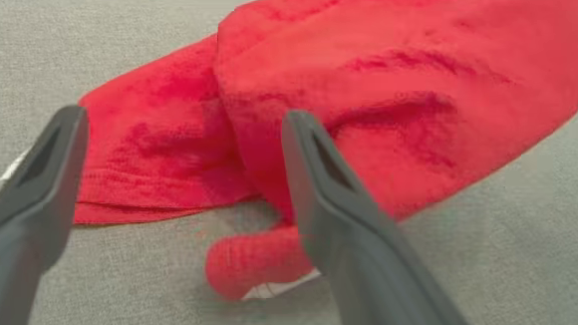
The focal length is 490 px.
Prompt: Give the depth of point (x=35, y=20) relative to the camera. Report lengths in mm. Roughly is fine. Use a full sentence.
Response: From the viewpoint of this photo, point (x=35, y=20) is 347 millimetres away.

Prompt: Give me the range from the camera to point (x=11, y=133). Report lengths in mm. Roughly is fine. Tell me briefly.
Response: From the lens, point (x=11, y=133) is about 253 millimetres away.

Prompt: How far is point (x=62, y=59) from point (x=426, y=22) in mm? Roughly is fine. Use a full sentence.
Response: The segment joining point (x=62, y=59) and point (x=426, y=22) has a length of 235 millimetres.

Prompt: Can you tell me whether point (x=426, y=22) or point (x=62, y=59) is closer to the camera? Use a full sentence.
Response: Between point (x=426, y=22) and point (x=62, y=59), the one closer to the camera is point (x=426, y=22).

Prompt: Guess how far point (x=415, y=323) is from the lens. Report lengths in mm. Roughly is fine. Tell me briefly.
Response: Along the camera's viewing axis, point (x=415, y=323) is 72 millimetres out.

Prompt: How much distance separates the camera from point (x=490, y=285) in mm? Roughly is fine. Tell me briefly.
Response: The scene depth at point (x=490, y=285) is 328 millimetres.

Prompt: How distant is point (x=35, y=20) from point (x=11, y=133) in mm? Roughly is fine. Use a full sentence.
Response: The segment joining point (x=11, y=133) and point (x=35, y=20) has a length of 142 millimetres.

Prompt: Is point (x=474, y=242) more distant from the camera than 200 millimetres?
Response: Yep.

